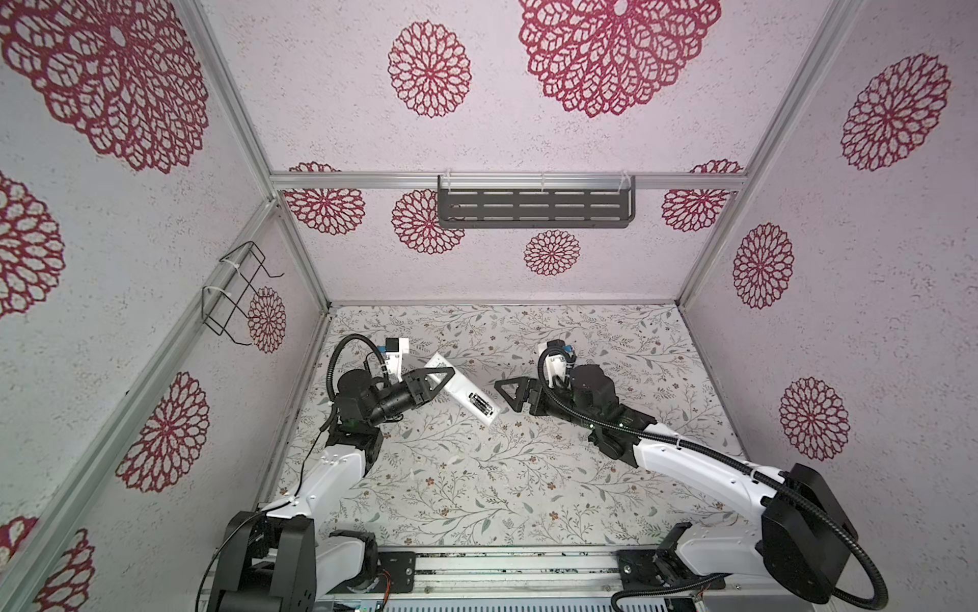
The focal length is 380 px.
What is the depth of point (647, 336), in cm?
115.3
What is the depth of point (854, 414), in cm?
70.2
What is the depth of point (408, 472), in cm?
88.6
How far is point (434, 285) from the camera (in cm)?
122.8
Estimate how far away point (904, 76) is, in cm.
61.6
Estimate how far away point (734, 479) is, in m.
0.47
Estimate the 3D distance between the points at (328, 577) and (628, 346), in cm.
93.0
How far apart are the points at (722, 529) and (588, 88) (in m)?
0.87
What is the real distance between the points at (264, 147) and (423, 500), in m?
0.90
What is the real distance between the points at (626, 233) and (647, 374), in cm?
40.9
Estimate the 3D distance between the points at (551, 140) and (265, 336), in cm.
85.3
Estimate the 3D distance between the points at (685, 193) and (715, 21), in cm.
36.5
